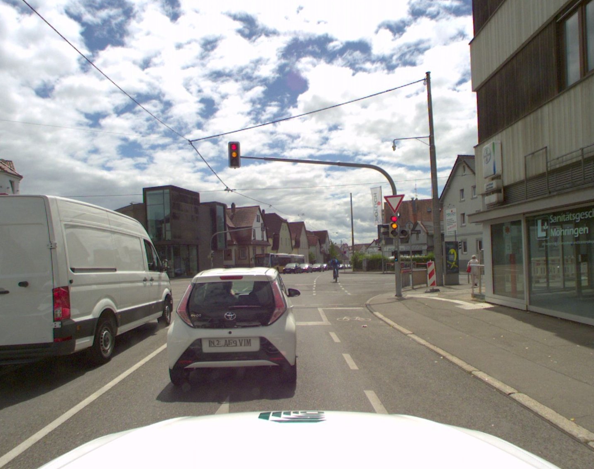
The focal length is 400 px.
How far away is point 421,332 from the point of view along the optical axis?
8.26 m

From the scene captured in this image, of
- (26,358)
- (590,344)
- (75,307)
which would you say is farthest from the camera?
(590,344)

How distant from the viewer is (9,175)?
36692 mm

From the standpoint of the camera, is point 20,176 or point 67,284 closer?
point 67,284

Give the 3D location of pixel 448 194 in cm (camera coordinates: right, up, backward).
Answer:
(1818, 461, -4962)

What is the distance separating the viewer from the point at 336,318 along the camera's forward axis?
34.8ft

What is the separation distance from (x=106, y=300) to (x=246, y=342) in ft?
9.64

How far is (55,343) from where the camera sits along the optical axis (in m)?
5.03

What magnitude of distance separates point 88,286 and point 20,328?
102 cm

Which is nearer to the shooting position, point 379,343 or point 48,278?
point 48,278

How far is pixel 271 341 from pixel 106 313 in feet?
11.6

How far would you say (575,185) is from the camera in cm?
795

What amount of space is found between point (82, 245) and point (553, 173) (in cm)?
889

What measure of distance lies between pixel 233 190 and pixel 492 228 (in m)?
22.6

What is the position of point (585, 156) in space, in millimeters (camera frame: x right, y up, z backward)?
(5182, 1372, -7535)

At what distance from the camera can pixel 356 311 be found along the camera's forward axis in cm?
1222

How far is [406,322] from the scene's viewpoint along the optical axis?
946 centimetres

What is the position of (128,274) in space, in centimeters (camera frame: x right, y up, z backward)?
(-317, -76, -741)

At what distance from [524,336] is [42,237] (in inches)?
311

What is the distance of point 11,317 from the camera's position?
5042mm

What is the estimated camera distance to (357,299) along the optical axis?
1585 centimetres

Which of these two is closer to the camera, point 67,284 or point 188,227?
point 67,284

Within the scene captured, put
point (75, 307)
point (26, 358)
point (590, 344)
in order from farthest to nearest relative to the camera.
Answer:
point (590, 344) > point (75, 307) > point (26, 358)
